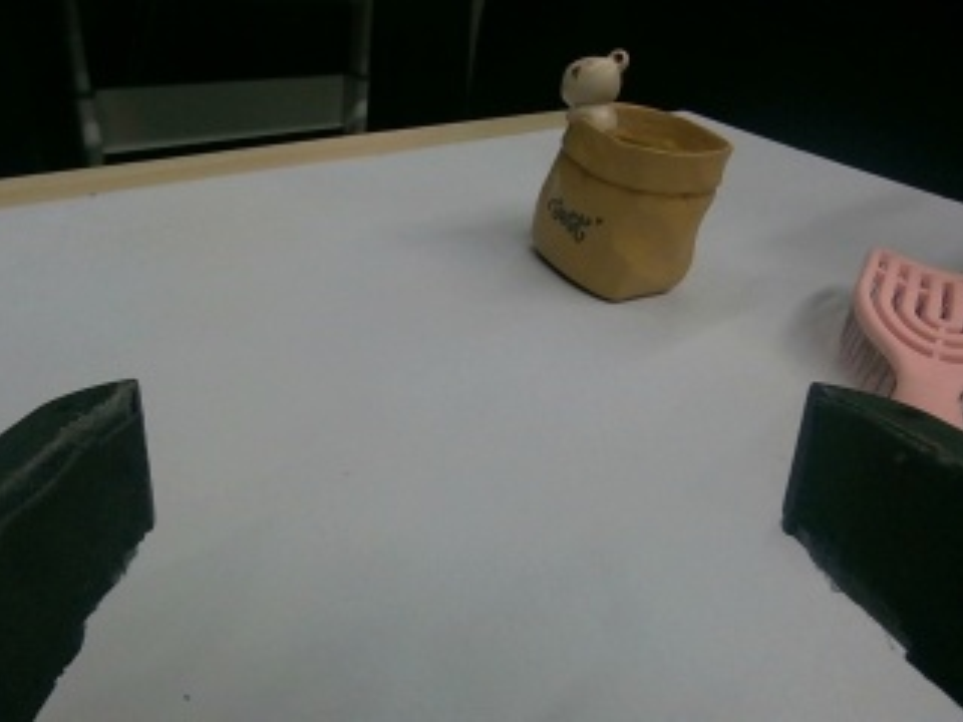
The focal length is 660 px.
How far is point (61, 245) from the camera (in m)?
0.319
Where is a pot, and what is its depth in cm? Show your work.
Location: (627, 203)
Edge pixels: (559, 154), (705, 210)
Apparent size = sqrt((705 - 559)^2 + (210 - 154)^2) = 156 px
Actual size: about 7.4 cm
Distance = focal length * actual size / apparent size = 660 * 7.4 / 156 = 31.3 cm
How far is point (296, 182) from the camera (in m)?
0.411
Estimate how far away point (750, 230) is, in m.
0.429
